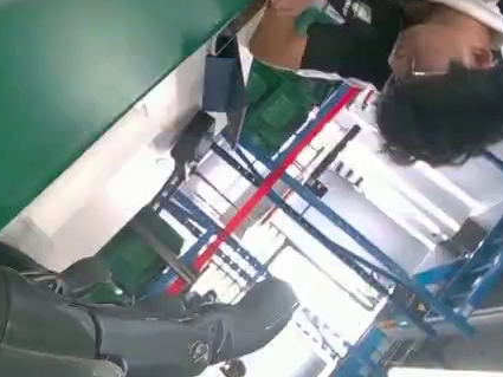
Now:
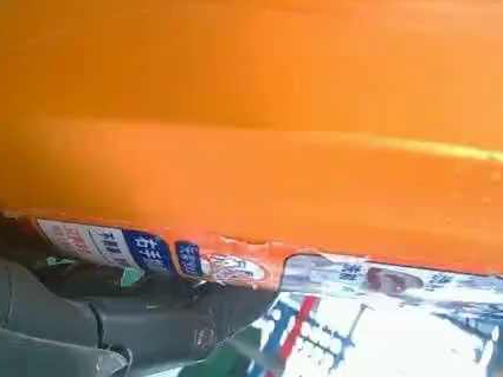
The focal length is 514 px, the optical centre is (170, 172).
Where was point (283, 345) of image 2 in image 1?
[200, 257]
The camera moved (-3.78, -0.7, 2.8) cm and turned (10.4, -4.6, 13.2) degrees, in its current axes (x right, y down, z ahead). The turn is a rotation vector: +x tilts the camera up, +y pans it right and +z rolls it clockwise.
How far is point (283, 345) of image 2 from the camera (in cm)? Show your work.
Same point in image 1: (200, 257)
Lens distortion: small
Without the rotation = (200, 257) rotated by (-10.4, 4.6, -13.2) degrees = (275, 343)
Disparity in x = 275 - 283 = -8 px, too small to triangulate
Depth by eye: about 256.8 cm
